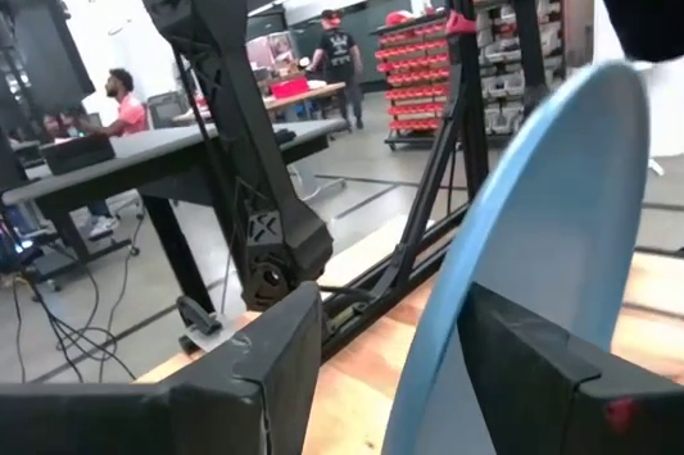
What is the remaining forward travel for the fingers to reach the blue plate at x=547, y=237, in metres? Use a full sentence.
Counting only the direction the gripper points, the blue plate at x=547, y=237 is ahead of the jaw tips by 0.053 metres.

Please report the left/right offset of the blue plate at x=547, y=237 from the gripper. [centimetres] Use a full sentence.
The left/right displacement of the blue plate at x=547, y=237 relative to the tool tip is 6.3 centimetres right.

